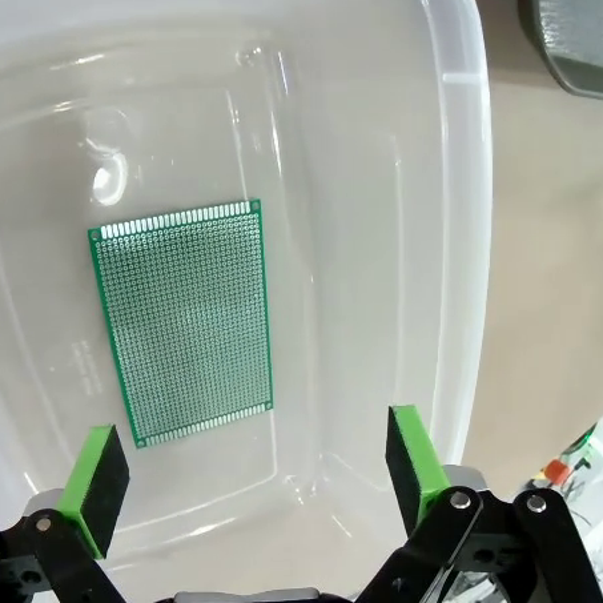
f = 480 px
Teleop here, how wide is the pale green PCB so I can set the jaws? Use centimeters.
Answer:
7.9 centimetres
At what distance from the camera does the pale green PCB appear? Use centimeters.
Answer:
It's roughly 22.5 centimetres from the lens.
